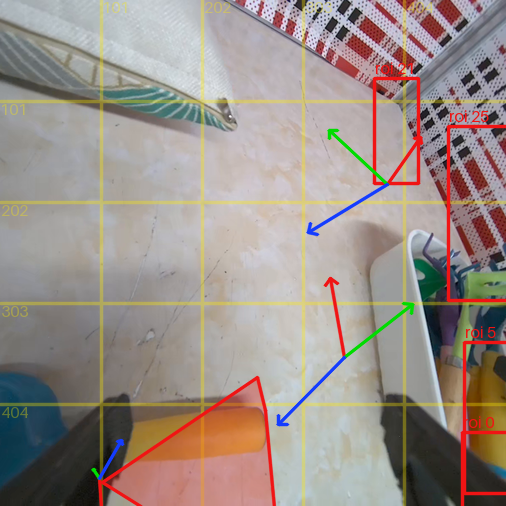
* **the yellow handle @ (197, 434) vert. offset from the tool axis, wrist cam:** 3.3 inches down.
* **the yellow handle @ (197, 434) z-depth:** 6.8 inches.
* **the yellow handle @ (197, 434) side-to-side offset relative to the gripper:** 1.4 inches left.
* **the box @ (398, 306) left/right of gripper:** Right.
